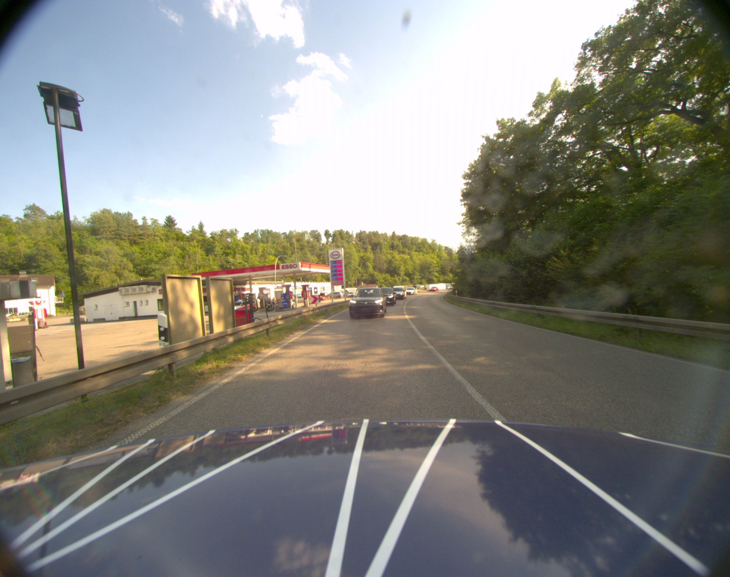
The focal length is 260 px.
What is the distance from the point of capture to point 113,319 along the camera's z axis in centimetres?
3359

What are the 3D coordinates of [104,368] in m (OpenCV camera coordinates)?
(-8.51, 2.51, 8.33)

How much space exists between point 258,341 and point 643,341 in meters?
10.4

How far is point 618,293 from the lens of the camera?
882 centimetres

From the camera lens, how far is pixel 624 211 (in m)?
14.1

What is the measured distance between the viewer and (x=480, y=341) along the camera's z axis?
25.3 ft

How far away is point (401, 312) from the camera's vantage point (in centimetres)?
1738

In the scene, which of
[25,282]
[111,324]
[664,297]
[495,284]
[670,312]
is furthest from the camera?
[25,282]

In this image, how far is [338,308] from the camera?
19897 mm

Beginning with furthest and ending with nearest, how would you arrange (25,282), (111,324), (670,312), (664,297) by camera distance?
1. (25,282)
2. (111,324)
3. (664,297)
4. (670,312)

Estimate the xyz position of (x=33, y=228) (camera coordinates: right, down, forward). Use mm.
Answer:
(-100822, -18869, 77754)

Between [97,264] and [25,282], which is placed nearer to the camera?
[25,282]

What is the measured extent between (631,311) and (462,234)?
134ft

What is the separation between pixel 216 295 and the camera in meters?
7.60

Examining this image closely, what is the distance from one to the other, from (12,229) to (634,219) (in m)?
128

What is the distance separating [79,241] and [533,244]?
114621 mm

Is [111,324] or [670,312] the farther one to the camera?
[111,324]

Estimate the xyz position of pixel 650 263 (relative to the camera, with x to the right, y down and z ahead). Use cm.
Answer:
(766, -76, 691)

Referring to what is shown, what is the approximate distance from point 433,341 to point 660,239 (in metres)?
7.87

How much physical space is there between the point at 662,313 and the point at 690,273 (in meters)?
1.53

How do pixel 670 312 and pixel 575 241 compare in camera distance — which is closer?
pixel 670 312

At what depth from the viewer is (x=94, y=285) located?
61.8 meters

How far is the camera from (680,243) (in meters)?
6.52
